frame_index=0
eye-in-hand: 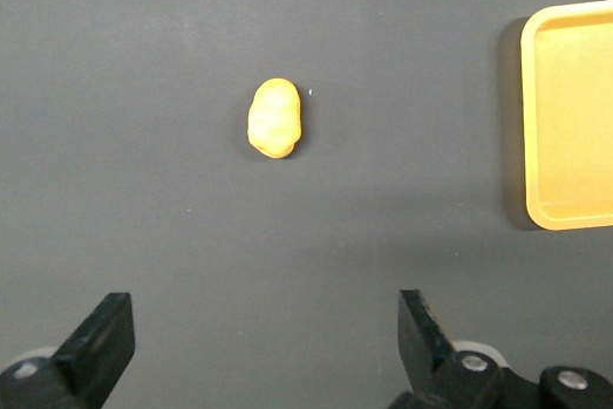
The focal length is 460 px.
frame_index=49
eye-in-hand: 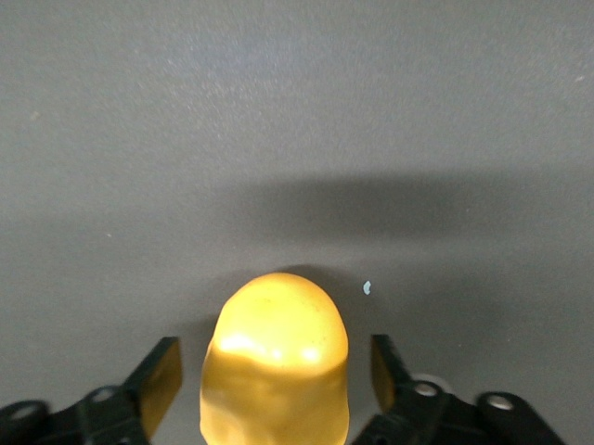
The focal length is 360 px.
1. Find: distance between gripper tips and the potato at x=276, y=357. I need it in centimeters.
About 3.4 centimeters
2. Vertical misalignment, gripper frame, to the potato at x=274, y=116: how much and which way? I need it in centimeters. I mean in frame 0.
6.8 centimeters up
